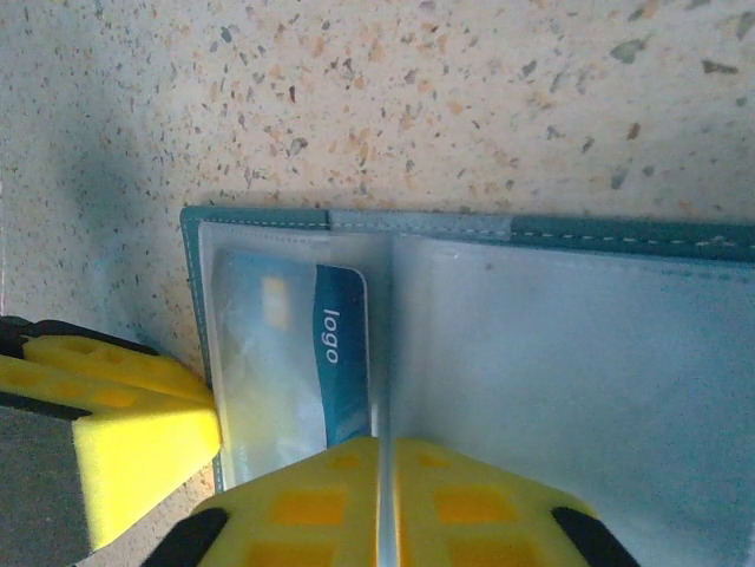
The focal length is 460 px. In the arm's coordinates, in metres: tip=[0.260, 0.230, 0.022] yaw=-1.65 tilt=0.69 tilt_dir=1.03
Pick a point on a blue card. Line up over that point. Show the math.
Blue card: at (336, 356)
Spot straight below the gripper: (415, 438)
Gap right in the picture ≈ -0.017 m
Gap up in the picture ≈ 0.018 m
Picture right, in the arm's axes = (cos(yaw), sin(yaw)) = (cos(-1.65), sin(-1.65)) = (-0.079, -0.997)
Picture up, in the arm's axes = (-sin(yaw), cos(yaw)) = (0.997, -0.079)
Move = gap right × picture right + gap up × picture up = -0.017 × (-0.079, -0.997) + 0.018 × (0.997, -0.079) = (0.019, 0.016) m
Target = tip + move = (0.260, 0.230) + (0.019, 0.016) = (0.279, 0.246) m
Length of the move = √(0.019² + 0.016²) = 0.025 m
Lined up already (within 0.02 m)? 0.025 ≥ 0.02, so no
